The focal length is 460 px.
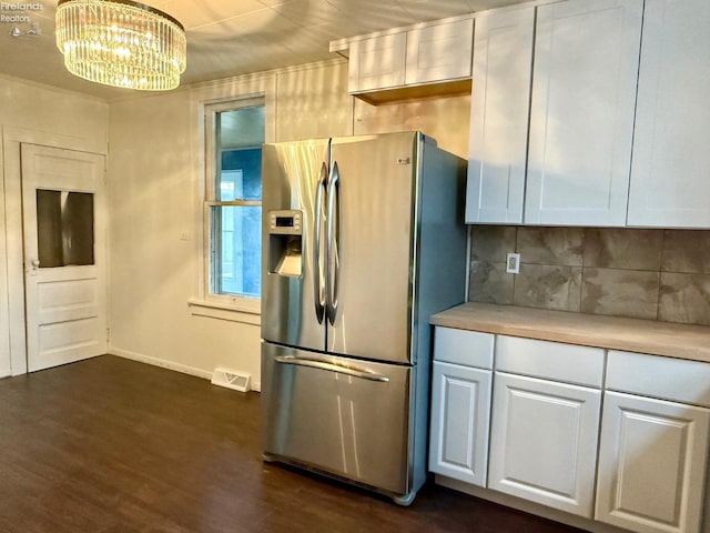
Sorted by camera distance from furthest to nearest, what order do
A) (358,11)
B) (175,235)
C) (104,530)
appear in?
(175,235) → (358,11) → (104,530)

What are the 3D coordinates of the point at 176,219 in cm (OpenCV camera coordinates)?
(-156, -41, 399)

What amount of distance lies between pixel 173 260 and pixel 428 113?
101 inches

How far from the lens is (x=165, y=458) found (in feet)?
8.52

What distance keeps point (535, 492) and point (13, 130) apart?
14.8 ft

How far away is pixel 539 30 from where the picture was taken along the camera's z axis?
2164 millimetres

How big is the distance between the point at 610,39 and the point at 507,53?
17.5 inches

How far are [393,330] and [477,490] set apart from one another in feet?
3.14

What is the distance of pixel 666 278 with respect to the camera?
2268 millimetres

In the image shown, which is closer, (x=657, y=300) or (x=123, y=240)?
(x=657, y=300)

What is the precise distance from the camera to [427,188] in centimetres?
213

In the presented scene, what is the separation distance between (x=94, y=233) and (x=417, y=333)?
364cm

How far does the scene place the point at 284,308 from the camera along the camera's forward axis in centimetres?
241

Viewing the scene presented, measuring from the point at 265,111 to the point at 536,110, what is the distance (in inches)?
81.2

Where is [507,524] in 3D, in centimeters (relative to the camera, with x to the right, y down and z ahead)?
(70, 118, 210)

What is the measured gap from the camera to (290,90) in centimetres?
336

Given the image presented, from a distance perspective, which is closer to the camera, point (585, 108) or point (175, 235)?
point (585, 108)

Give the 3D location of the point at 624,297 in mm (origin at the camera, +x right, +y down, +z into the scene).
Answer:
(1390, 158, 2359)

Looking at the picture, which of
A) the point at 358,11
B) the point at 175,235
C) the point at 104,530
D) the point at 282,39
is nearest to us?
the point at 104,530

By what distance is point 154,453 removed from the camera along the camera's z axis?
8.66ft

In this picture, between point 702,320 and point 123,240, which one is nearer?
point 702,320

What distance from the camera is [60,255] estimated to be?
4.15m

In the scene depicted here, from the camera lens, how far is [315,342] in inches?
91.7
